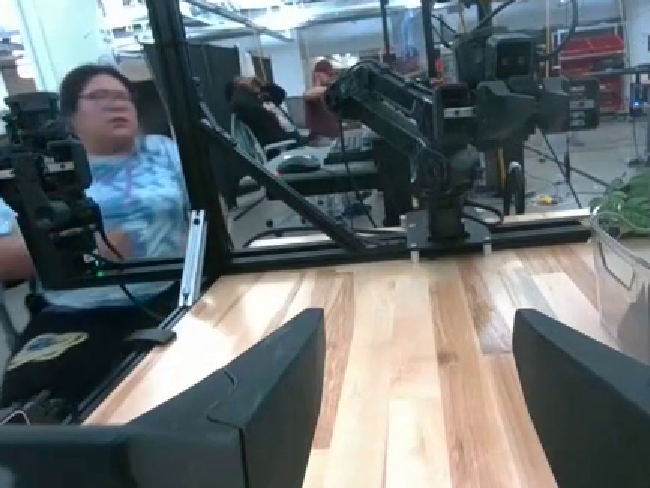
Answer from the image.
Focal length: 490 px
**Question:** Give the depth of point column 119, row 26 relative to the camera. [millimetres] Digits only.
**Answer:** 3899

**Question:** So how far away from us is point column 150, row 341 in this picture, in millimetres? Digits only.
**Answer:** 581

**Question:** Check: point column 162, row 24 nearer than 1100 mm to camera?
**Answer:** Yes

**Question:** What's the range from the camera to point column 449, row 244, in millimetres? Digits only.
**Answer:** 706

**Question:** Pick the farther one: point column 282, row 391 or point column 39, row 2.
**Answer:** point column 39, row 2

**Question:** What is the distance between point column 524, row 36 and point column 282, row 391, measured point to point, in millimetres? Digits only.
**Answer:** 561

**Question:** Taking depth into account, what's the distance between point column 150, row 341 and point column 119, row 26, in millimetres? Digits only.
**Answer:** 4017

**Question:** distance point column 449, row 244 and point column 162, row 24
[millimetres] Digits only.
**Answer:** 502

